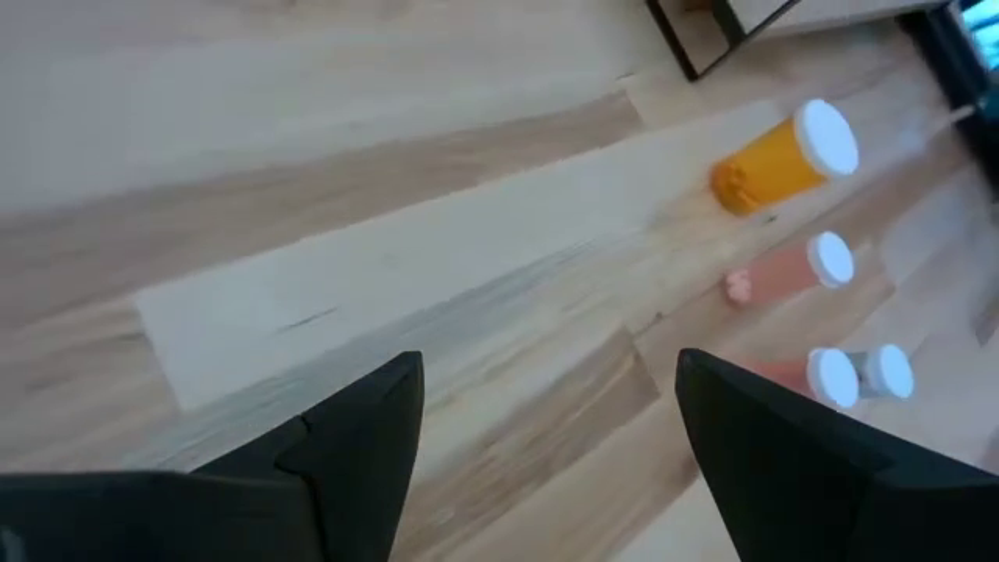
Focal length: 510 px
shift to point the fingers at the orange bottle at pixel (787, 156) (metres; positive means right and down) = (0.147, -0.028)
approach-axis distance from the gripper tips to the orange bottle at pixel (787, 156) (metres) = 0.191
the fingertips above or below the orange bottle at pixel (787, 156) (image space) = below
